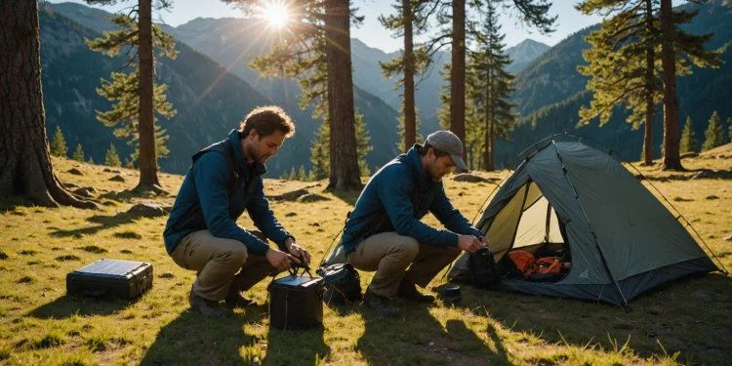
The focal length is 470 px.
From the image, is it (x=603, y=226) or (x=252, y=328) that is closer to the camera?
(x=252, y=328)

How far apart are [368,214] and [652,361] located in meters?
2.72

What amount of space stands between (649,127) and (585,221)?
19996 millimetres

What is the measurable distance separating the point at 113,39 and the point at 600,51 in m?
19.3

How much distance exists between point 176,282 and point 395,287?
275cm

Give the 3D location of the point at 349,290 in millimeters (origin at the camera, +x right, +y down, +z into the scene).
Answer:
(-172, 1145, 4980)

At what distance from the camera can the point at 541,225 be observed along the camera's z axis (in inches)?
302

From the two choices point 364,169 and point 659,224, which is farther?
point 364,169

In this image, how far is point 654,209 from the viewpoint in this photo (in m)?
6.29

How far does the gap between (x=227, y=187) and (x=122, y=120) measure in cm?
1753

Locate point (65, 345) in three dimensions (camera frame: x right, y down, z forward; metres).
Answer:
(-2.30, 1.25, 3.58)

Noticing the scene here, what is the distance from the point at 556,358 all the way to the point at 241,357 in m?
2.42

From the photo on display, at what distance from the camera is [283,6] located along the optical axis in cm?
1581

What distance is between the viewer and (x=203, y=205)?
4.02 m

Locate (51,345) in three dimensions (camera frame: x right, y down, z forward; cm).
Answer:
(-241, 124, 358)

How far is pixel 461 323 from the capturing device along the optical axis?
4504mm

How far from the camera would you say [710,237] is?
794 cm

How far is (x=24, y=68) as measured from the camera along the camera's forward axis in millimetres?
8789

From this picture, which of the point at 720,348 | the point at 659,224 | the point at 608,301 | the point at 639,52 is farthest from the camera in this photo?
the point at 639,52

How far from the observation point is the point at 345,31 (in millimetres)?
13891

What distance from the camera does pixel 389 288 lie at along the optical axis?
475cm

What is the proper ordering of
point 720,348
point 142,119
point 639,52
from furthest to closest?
point 639,52
point 142,119
point 720,348

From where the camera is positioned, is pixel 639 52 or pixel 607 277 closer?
pixel 607 277
